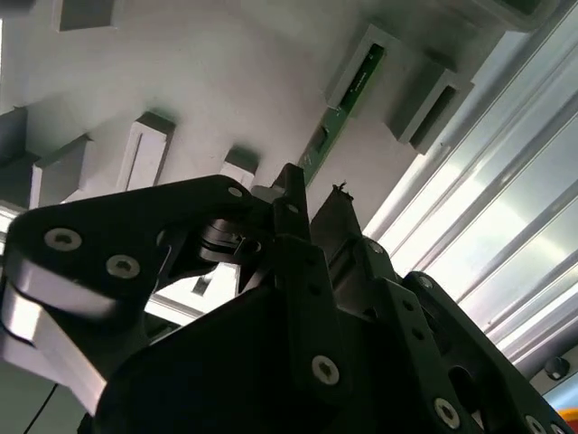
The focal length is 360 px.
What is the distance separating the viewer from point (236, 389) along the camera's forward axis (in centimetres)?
6.1

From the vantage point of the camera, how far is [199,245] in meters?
0.103

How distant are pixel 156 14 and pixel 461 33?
13.5 centimetres

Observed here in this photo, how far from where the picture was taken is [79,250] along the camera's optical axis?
0.068m

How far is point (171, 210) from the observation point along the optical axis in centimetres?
9.0

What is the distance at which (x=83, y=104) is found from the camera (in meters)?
0.180

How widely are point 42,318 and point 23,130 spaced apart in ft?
0.551

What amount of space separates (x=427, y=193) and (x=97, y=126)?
18.5 cm

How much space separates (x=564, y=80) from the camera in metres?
0.171

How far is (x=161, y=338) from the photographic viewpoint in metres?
0.065

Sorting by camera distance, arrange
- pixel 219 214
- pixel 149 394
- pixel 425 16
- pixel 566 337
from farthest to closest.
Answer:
1. pixel 566 337
2. pixel 425 16
3. pixel 219 214
4. pixel 149 394

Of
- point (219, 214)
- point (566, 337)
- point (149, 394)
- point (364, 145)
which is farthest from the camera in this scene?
point (566, 337)

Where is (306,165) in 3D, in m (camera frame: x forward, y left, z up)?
(0.179, -0.009, 0.025)

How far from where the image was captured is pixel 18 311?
6.7 cm

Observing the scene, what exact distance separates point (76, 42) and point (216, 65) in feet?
0.216

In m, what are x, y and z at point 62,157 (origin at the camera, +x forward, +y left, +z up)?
(0.171, 0.109, 0.028)

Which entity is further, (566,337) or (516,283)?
(566,337)

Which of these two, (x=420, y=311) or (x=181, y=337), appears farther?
(x=420, y=311)

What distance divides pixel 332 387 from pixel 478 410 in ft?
0.164

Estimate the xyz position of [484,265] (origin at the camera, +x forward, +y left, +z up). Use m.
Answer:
(0.231, -0.128, -0.033)

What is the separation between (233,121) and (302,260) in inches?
4.45

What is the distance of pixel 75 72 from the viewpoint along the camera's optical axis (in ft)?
0.564

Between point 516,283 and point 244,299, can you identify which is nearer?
point 244,299
